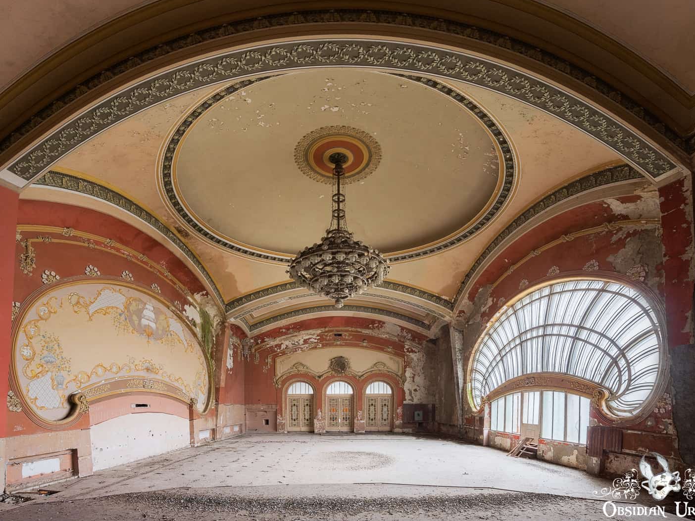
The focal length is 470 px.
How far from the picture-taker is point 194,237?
10287 mm

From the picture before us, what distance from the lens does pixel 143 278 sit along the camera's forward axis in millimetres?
9441

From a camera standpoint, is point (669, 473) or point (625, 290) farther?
point (625, 290)

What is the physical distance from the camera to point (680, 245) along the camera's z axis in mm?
5435

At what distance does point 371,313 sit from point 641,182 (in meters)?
9.97

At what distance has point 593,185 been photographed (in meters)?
7.53

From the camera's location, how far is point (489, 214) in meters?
9.68

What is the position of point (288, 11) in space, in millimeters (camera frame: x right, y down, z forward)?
(-550, -2313, 4393)

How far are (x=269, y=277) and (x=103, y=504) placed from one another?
24.4 ft

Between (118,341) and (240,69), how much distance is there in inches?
231

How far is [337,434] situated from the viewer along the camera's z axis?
50.7 feet

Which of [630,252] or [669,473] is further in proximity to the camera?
[630,252]

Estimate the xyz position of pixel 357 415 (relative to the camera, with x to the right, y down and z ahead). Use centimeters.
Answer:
(33, 536, 1640)

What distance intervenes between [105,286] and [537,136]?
7.53 metres

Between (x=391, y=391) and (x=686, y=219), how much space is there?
498 inches

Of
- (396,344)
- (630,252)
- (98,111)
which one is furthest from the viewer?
(396,344)

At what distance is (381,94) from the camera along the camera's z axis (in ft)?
21.8

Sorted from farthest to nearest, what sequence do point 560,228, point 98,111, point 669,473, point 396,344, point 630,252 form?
point 396,344 > point 560,228 > point 630,252 > point 669,473 > point 98,111

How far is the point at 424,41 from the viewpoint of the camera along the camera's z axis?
172 inches

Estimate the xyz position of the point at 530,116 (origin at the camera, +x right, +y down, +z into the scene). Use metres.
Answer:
(2.53, -1.99, 6.56)

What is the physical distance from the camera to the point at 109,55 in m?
4.78

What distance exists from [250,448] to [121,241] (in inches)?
226
